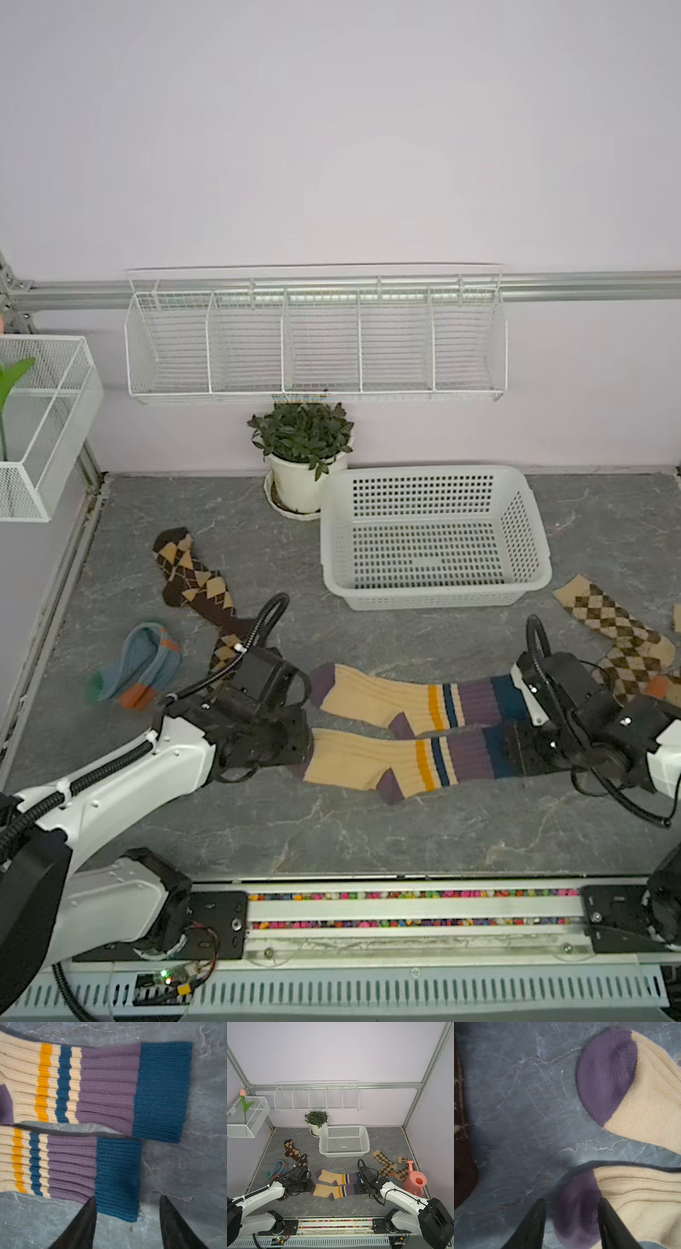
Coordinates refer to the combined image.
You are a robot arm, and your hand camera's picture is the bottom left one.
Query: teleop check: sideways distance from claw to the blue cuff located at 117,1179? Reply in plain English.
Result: 0.4 in to the left to line up with the blue cuff located at 117,1179.
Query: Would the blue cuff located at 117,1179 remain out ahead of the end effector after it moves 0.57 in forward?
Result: yes
